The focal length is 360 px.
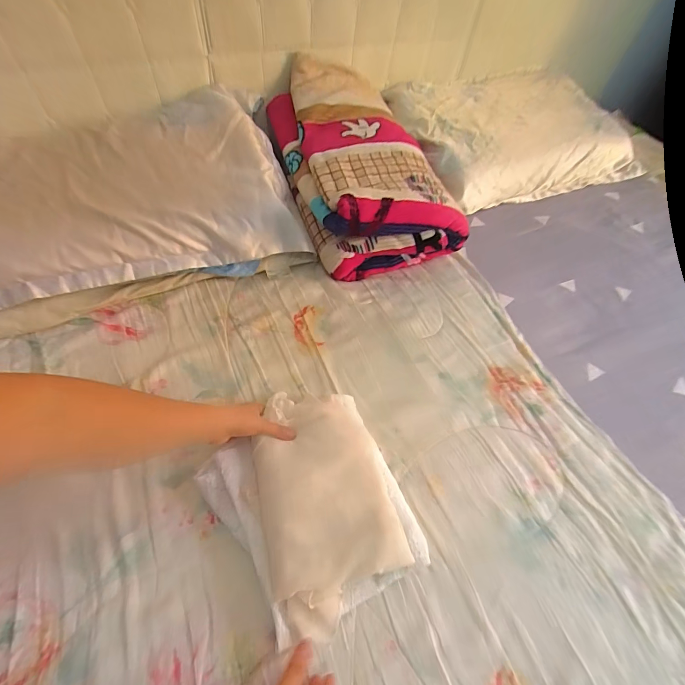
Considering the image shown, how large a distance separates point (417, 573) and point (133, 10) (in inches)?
41.62

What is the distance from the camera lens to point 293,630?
0.42 meters

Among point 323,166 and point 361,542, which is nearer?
point 361,542

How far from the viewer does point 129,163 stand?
736mm

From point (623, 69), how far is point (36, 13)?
1.70 meters

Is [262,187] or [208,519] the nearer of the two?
[208,519]

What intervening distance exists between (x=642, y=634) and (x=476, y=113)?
3.711ft

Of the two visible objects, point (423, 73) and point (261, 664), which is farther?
point (423, 73)

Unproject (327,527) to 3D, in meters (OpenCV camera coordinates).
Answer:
(-0.019, 0.234, 0.461)

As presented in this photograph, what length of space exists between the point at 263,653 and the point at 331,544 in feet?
0.49

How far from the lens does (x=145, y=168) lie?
0.74 meters

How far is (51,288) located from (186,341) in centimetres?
23.3

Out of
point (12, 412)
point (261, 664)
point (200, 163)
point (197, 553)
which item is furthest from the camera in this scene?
point (200, 163)

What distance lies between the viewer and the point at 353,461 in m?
0.50

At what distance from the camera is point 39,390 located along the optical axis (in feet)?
0.97

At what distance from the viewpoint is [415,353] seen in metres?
0.70

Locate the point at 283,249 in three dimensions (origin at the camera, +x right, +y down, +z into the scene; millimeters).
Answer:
(-120, -191, 745)

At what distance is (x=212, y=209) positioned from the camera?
0.72m

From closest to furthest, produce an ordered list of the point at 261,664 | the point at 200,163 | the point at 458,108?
the point at 261,664 < the point at 200,163 < the point at 458,108

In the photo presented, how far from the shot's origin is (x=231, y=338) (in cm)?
69.5

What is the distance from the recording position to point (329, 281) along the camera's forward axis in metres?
0.77

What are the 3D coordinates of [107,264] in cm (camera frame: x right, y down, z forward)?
(-42.2, -14.0, 65.4)

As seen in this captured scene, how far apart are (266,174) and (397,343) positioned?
1.393 feet
